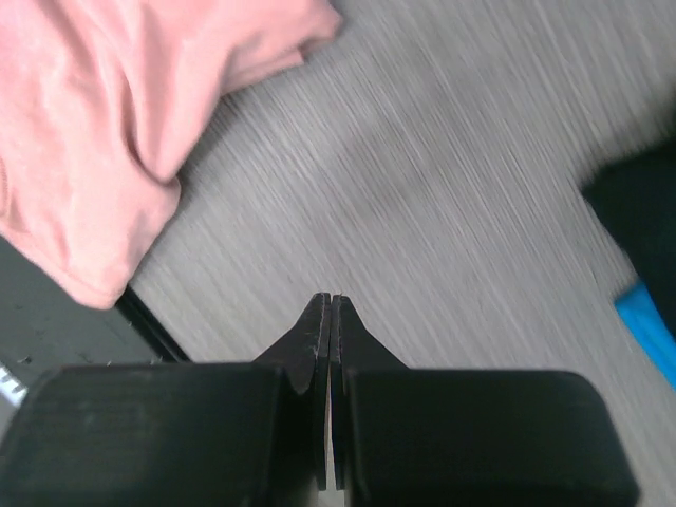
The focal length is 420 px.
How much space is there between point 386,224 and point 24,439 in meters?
0.218

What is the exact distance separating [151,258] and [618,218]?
266mm

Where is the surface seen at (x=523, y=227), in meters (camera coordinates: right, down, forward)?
(0.105, -0.015, 0.235)

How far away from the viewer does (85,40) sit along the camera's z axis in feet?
0.632

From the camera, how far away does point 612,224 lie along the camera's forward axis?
211 mm

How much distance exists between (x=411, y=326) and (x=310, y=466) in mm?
203

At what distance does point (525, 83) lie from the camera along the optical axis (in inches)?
8.22

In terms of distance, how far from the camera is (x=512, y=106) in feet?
0.699

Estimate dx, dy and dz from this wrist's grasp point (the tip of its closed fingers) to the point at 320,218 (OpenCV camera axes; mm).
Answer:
(-8, -38, 93)

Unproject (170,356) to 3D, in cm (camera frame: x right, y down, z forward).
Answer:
(-11.8, 7.2, 28.7)

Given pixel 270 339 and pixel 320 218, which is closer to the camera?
pixel 320 218

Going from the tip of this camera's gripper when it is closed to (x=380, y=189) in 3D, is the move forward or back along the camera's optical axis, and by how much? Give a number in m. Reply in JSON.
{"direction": "forward", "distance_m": 0.085}

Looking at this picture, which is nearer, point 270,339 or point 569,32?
point 569,32

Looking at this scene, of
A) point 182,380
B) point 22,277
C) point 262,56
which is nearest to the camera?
point 182,380

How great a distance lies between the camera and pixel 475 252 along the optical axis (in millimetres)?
242

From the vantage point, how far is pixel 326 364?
0.283 feet

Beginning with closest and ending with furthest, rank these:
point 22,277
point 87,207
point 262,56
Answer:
point 262,56 < point 87,207 < point 22,277

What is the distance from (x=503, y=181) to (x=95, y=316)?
0.273 m

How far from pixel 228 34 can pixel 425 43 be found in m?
0.095

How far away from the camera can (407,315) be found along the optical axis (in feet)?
0.854

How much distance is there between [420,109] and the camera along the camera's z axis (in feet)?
0.713

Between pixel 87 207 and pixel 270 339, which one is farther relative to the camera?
pixel 270 339

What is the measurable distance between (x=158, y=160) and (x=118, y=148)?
0.74 inches

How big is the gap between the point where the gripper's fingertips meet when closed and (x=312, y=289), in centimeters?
11.1

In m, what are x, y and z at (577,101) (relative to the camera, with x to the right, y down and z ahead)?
(0.122, -0.077, 0.210)

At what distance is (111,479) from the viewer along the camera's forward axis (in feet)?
0.097

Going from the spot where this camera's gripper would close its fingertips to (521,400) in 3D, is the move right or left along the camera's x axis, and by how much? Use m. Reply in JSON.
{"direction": "right", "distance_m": 0.018}
